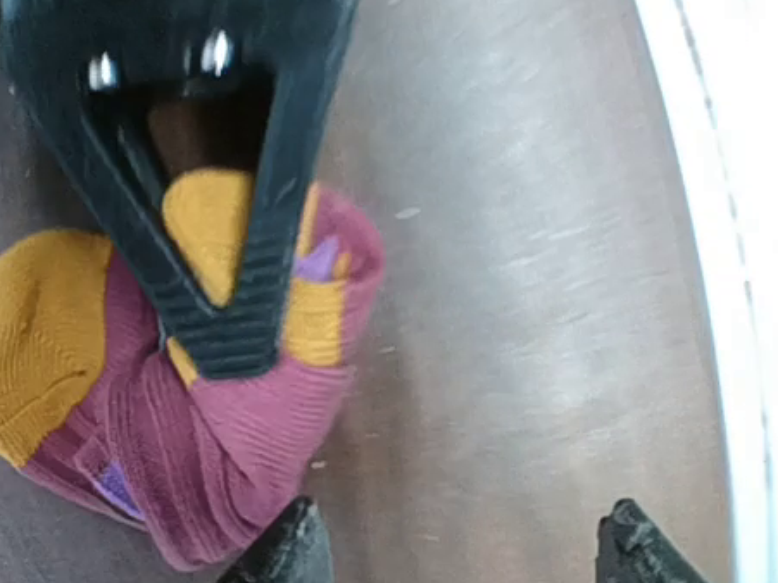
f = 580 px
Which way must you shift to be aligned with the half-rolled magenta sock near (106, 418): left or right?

left

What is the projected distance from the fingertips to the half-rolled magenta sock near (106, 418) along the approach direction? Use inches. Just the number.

1.1

